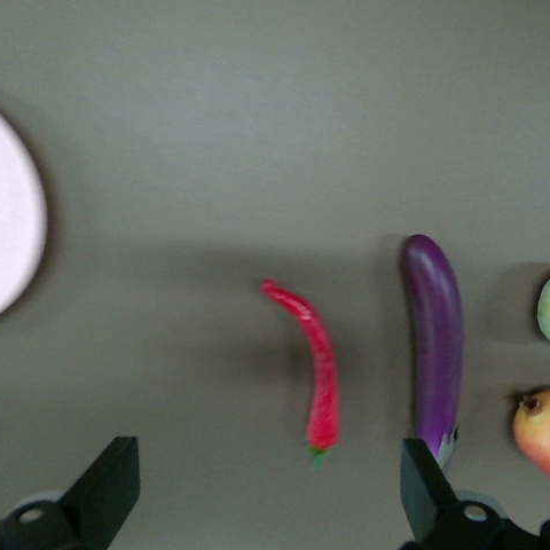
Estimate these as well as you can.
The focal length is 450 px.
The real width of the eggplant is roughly 1.6 inches.
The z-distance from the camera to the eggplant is 14.2 inches.
